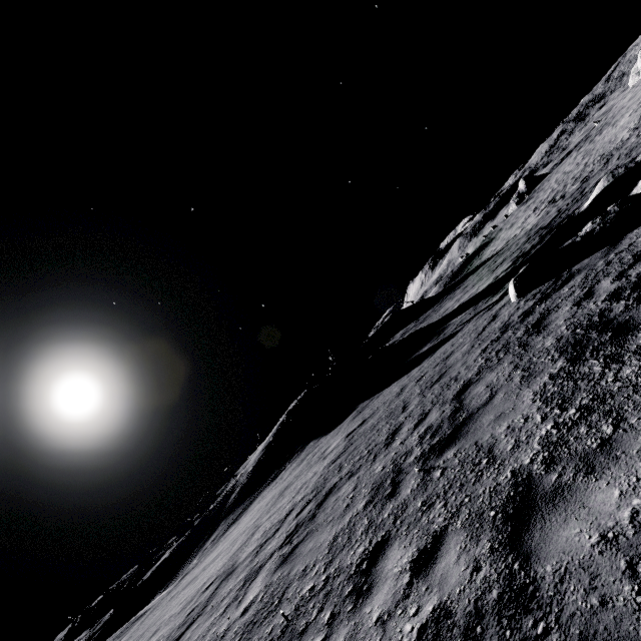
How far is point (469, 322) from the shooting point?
44.9ft

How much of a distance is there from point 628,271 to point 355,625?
7.18 m

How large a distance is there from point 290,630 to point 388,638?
6.68 feet

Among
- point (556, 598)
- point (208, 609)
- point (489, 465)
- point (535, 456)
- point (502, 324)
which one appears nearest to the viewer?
point (556, 598)

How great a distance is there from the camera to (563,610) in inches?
83.0

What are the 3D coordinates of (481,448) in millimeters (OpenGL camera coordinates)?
(2271, -1804, -4527)

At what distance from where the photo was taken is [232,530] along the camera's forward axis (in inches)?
597

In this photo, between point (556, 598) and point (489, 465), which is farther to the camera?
point (489, 465)

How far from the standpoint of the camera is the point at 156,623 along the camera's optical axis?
36.6 ft

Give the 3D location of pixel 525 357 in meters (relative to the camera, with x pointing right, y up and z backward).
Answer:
(3.87, -0.69, -6.05)

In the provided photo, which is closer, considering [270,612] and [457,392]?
[270,612]

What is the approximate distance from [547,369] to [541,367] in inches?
8.2

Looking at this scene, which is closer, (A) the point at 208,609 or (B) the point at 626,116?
(A) the point at 208,609

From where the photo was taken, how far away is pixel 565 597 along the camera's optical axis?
2.16m

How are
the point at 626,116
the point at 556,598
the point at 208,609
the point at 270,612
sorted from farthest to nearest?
the point at 626,116
the point at 208,609
the point at 270,612
the point at 556,598

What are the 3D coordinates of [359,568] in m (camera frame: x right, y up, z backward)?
(0.52, -3.33, -4.30)

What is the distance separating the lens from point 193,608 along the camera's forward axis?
28.9ft

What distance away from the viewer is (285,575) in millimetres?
5863

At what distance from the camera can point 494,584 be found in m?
2.63

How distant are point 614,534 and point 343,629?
2929mm

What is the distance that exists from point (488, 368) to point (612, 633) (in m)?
5.64

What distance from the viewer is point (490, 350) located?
26.4ft

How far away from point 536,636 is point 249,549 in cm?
937
